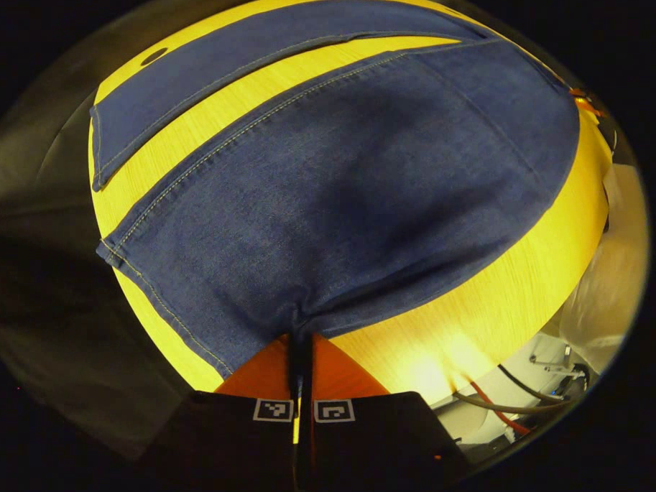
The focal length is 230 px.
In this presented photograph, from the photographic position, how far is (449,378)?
0.430 feet

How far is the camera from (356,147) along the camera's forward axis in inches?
5.14

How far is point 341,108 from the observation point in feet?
0.421

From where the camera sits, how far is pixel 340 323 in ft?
0.424

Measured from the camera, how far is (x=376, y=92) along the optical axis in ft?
0.419

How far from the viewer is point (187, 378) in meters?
0.136

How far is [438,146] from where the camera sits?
0.130 meters

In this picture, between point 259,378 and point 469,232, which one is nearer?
point 259,378

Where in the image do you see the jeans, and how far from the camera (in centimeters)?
(348, 199), 13.2 centimeters

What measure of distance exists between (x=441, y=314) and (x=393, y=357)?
0.045m

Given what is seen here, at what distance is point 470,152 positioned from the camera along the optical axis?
0.129m

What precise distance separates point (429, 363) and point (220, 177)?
7.99 inches

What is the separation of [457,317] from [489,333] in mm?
41

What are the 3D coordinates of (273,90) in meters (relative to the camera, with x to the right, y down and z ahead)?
(-0.037, -0.134, 0.133)

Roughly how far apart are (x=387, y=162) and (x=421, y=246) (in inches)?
2.39

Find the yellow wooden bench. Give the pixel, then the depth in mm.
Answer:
(491, 307), 130 mm

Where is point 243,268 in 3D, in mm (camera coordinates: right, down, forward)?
(-51, 16, 132)

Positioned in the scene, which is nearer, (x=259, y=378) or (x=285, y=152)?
(x=259, y=378)
